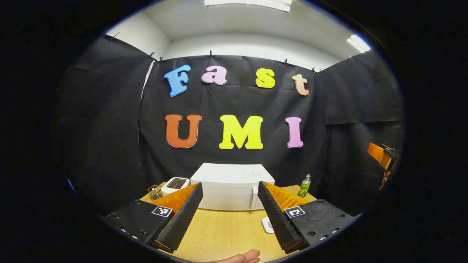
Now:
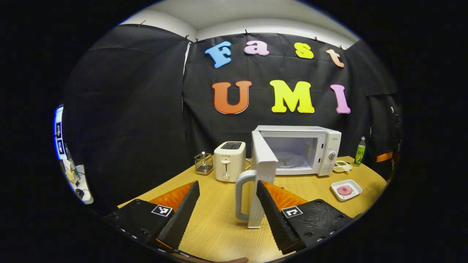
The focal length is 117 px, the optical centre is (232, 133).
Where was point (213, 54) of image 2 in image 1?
[171, 80]
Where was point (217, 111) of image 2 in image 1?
[168, 144]
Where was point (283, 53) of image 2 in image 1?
[241, 82]
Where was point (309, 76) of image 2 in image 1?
[264, 108]
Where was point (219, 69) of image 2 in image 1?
[174, 98]
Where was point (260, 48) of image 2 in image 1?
[218, 76]
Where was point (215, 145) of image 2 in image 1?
[167, 175]
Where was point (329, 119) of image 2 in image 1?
[279, 154]
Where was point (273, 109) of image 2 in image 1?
[220, 146]
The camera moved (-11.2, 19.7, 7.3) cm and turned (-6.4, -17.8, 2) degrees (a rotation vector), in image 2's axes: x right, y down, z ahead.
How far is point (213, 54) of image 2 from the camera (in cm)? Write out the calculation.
Match in image 1: (171, 80)
Lens distortion: too large to triangulate
Depth ≈ 83.2 cm
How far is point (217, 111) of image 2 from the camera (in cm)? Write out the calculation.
Match in image 1: (168, 144)
Lens distortion: too large to triangulate
Depth ≈ 86.6 cm
